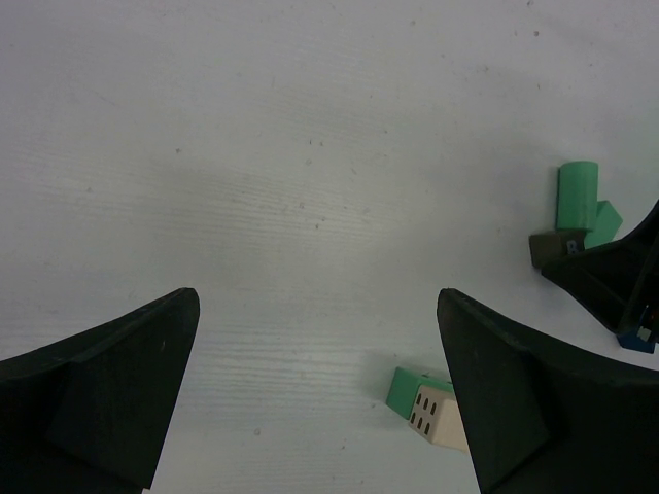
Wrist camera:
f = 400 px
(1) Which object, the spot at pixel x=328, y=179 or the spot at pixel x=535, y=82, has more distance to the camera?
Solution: The spot at pixel x=535, y=82.
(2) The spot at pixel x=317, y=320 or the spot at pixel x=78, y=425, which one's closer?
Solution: The spot at pixel x=78, y=425.
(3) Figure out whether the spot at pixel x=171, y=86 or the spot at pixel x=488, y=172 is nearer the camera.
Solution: The spot at pixel x=171, y=86.
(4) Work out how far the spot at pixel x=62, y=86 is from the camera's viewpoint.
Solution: 22.3 cm.
